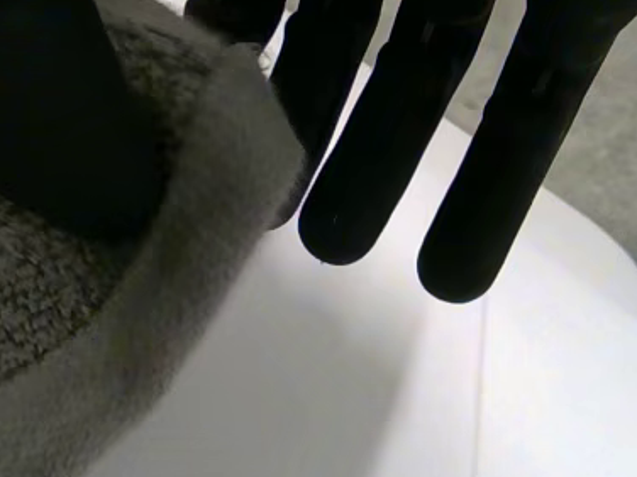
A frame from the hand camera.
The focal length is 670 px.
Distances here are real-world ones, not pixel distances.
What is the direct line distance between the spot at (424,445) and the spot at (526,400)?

The spot at (424,445) and the spot at (526,400) sit about 6.3 cm from each other.

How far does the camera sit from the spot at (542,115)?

From the viewpoint of this photo, the spot at (542,115) is 12.8 cm away.

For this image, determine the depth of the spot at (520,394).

Looking through the camera, the spot at (520,394) is about 21.6 cm away.

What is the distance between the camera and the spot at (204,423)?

From the viewpoint of this photo, the spot at (204,423) is 13.1 cm away.

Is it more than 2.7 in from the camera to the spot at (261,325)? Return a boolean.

True

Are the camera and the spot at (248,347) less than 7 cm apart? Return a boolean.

False

